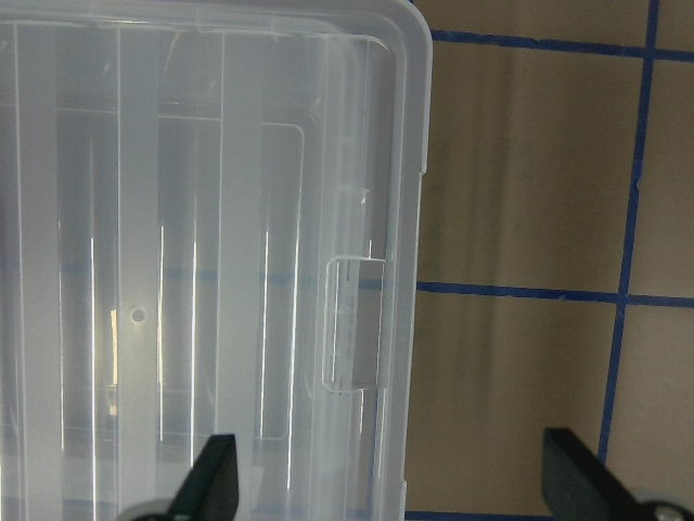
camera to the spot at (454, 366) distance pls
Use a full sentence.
Looking through the camera, the spot at (454, 366) is about 50.3 cm away.

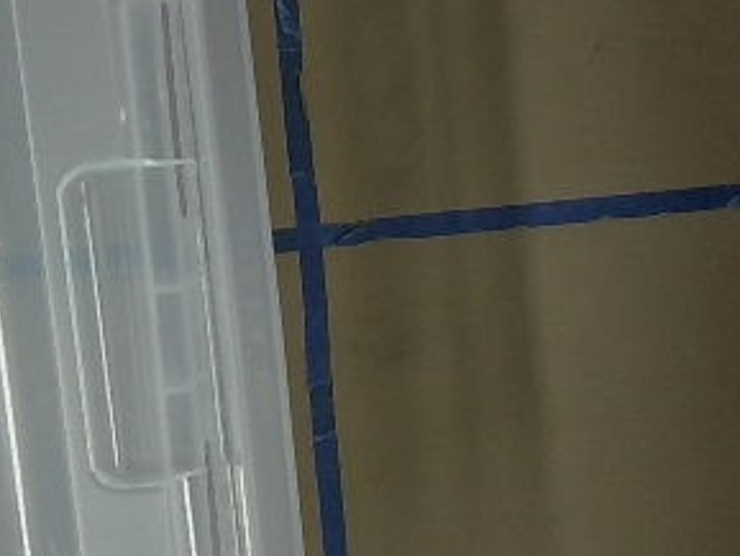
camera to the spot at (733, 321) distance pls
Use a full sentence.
Looking through the camera, the spot at (733, 321) is about 51.4 cm away.

